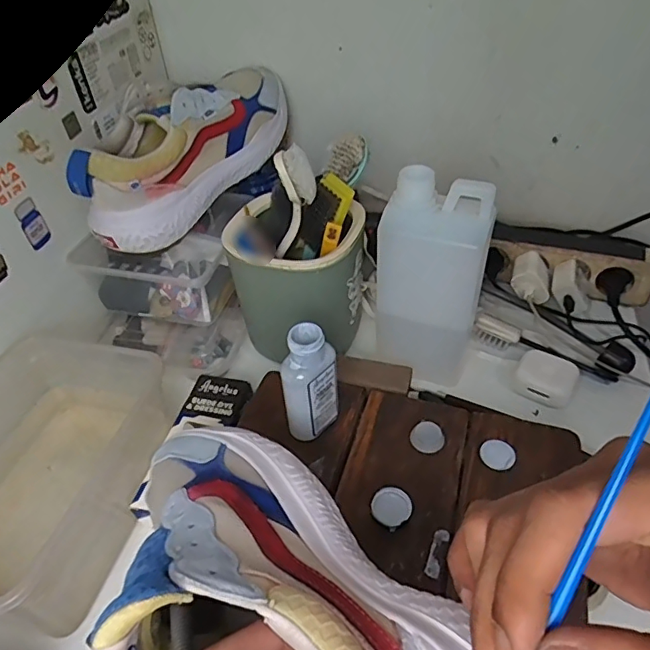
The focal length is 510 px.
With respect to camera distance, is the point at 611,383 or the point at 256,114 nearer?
the point at 611,383

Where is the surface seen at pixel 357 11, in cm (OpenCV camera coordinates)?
(3.6, -35.1, 57.7)

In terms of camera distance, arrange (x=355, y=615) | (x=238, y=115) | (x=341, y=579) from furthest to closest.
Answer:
(x=238, y=115)
(x=341, y=579)
(x=355, y=615)

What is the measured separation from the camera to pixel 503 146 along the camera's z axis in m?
0.645

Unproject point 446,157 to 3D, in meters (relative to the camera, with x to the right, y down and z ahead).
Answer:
(0.160, -0.220, 0.676)

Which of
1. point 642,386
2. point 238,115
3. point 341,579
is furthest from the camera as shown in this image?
point 238,115

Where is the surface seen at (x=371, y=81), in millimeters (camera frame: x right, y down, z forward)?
(56, -297, 628)

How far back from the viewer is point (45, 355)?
0.484 meters

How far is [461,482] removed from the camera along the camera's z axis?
404mm

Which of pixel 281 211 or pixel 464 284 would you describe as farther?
pixel 281 211

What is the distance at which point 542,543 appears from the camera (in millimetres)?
153

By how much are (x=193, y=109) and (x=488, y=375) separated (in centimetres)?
40.2

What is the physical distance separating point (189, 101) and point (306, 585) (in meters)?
0.462

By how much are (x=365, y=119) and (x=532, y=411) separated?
0.418 meters

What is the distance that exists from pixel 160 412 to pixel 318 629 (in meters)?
0.314

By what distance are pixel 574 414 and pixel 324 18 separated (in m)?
0.517

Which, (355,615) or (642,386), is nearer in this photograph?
(355,615)

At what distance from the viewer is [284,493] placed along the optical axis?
285 millimetres

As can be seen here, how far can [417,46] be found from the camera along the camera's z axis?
1.925 ft

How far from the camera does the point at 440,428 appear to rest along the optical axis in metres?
0.432

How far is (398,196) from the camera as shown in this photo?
414 millimetres

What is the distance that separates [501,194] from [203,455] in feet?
1.837

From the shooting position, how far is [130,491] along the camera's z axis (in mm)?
427
